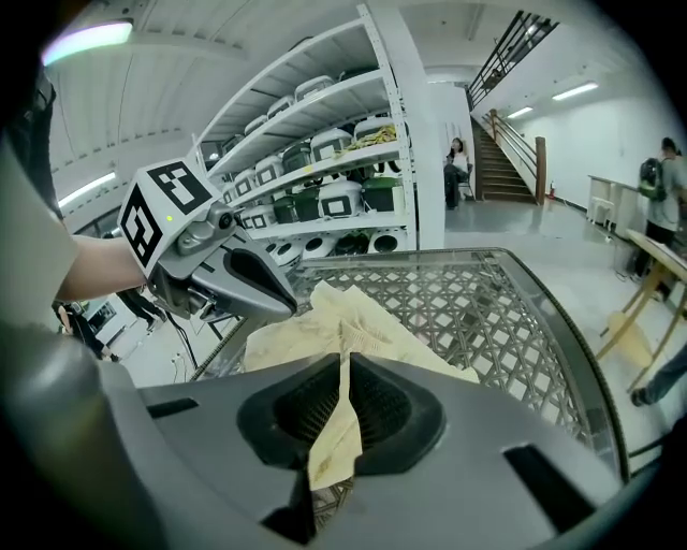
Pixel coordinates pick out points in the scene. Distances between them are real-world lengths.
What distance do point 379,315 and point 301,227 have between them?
1.23m

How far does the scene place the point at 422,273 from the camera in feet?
1.14

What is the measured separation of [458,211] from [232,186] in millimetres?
2882

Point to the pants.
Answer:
(333,317)

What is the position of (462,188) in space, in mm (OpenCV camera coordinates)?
(2138, -1591, 2398)

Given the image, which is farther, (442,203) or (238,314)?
(442,203)

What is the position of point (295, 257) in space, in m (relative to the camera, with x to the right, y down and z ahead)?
(-0.497, -0.177, 1.568)

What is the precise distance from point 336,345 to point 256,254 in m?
0.16

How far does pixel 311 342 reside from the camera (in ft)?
0.73

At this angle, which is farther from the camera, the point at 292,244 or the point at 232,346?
the point at 292,244

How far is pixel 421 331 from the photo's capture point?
0.23 metres

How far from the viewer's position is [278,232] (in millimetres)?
1400

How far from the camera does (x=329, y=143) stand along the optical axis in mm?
968

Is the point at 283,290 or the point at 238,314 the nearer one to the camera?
the point at 238,314

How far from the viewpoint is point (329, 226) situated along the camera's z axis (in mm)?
1147

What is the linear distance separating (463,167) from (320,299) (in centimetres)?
325.6

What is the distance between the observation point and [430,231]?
4.206ft

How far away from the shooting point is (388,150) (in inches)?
28.46
